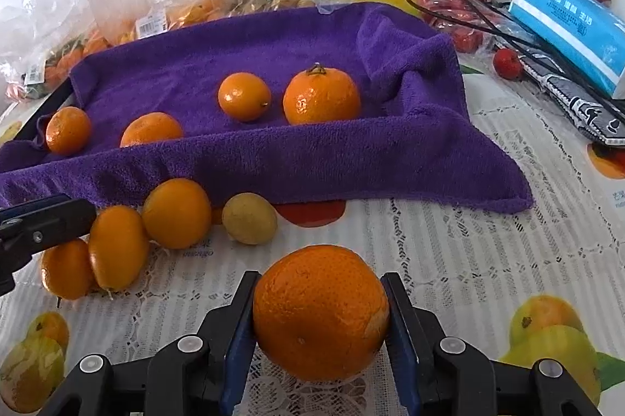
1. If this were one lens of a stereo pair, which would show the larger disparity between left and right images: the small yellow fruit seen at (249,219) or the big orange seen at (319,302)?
The big orange
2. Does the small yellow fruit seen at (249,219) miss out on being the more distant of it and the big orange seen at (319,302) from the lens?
No
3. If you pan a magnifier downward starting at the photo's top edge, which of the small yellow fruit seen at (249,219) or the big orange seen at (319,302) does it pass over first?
The small yellow fruit
